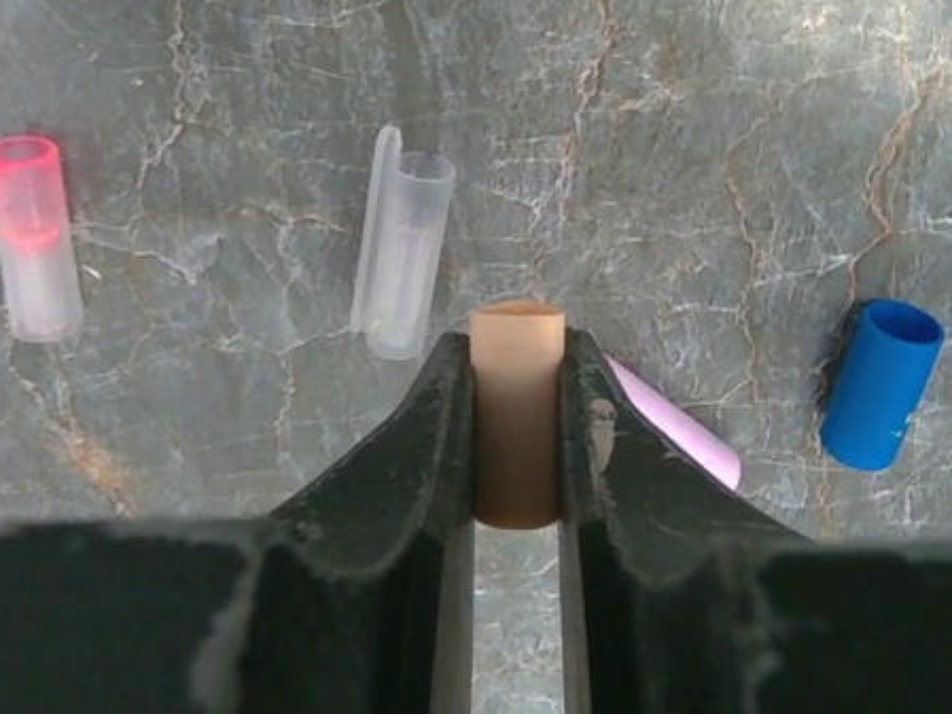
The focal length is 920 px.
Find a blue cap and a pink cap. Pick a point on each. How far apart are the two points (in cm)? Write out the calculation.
Blue cap: pixel (895, 346), depth ≈ 16.4 cm
Pink cap: pixel (20, 157), depth ≈ 16.1 cm
Gap across the image ≈ 15.9 cm
Depth gap = 16.4 - 16.1 = 0.3 cm
Straight-line distance = √(gap across the image² + depth gap²) = √(15.9² + 0.3²) = 15.9 cm
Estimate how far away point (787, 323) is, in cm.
17.9
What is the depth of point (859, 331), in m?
0.170
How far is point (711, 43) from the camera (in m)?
0.152
